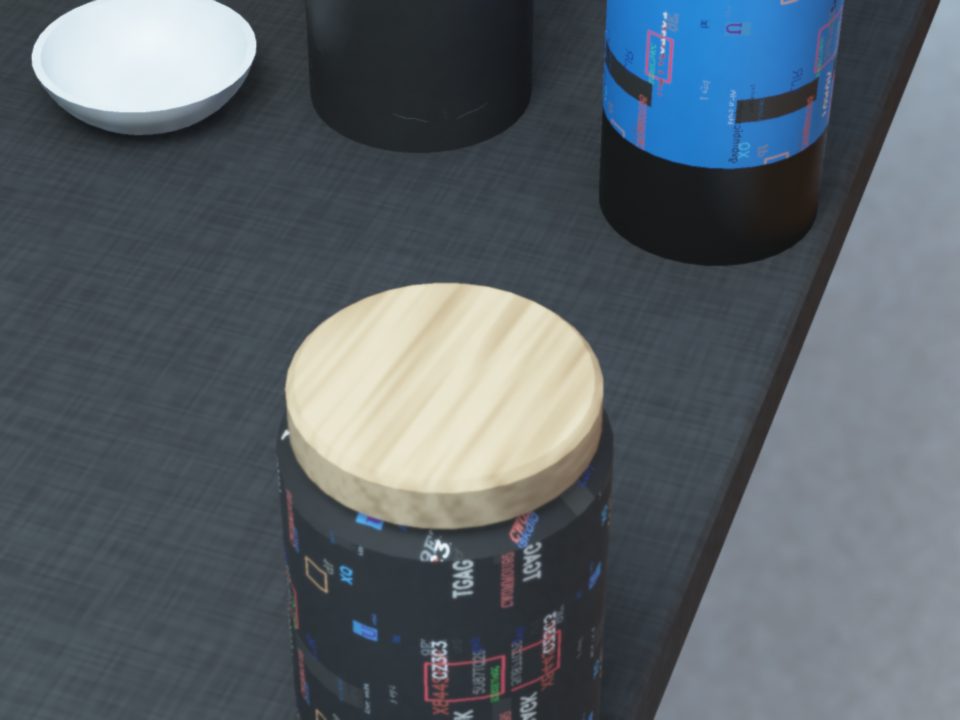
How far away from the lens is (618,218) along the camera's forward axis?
0.756 metres

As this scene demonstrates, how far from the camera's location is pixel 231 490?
663 millimetres

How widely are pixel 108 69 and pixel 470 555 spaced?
38.6 cm

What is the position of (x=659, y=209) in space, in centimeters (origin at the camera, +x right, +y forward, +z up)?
(5.9, 73.8, 5.0)

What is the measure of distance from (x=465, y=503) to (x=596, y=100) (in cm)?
35.6

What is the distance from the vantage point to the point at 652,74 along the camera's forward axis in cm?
70.8

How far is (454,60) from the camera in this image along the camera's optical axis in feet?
2.535

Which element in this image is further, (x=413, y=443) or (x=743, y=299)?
(x=743, y=299)

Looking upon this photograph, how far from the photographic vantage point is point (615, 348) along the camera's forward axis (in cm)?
71.3

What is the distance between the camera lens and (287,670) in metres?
0.609

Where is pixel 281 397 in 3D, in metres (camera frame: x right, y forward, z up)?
(-0.062, 0.695, -0.012)

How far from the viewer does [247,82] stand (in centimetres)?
83.0

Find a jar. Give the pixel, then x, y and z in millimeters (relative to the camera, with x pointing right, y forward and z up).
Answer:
(446, 510), at (-7, 493, -33)

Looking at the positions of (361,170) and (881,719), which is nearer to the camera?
(361,170)

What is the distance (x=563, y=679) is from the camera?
0.542 m

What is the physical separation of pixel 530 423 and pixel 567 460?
0.47 inches

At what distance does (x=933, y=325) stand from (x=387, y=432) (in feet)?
4.349

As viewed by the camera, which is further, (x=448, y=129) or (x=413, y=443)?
(x=448, y=129)
